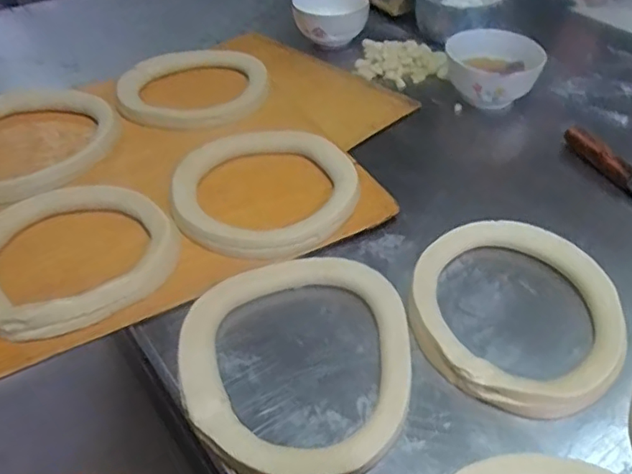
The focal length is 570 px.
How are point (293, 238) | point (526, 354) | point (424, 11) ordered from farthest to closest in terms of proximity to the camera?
point (424, 11) > point (293, 238) > point (526, 354)

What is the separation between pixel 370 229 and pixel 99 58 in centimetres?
98.9

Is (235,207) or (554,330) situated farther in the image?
(235,207)

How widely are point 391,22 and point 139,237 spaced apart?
0.776m

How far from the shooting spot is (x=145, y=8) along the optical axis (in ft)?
4.506

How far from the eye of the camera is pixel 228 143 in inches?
30.44

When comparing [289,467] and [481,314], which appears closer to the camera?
[289,467]

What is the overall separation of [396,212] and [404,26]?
628 millimetres

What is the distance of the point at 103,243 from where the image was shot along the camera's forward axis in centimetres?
66.7

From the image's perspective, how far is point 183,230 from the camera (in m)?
0.677

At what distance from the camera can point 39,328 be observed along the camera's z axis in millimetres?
570

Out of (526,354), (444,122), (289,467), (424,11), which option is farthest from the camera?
(424,11)

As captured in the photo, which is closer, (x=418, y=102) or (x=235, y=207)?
(x=235, y=207)

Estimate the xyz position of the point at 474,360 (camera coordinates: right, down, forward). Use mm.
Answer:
(144, 113, 507)

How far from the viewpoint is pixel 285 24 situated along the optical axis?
4.027 ft

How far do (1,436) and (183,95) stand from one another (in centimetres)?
59.0

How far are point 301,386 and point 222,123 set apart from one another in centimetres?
47.8

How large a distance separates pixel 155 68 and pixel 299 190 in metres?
0.410

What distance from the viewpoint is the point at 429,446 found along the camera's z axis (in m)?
0.479

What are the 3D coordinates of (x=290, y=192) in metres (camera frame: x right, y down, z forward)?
(-0.031, -0.056, 0.711)

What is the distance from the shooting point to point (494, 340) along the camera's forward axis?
0.557m

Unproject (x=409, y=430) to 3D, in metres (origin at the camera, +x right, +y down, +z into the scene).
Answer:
(0.082, 0.168, 0.489)

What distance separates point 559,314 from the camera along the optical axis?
1.870 ft
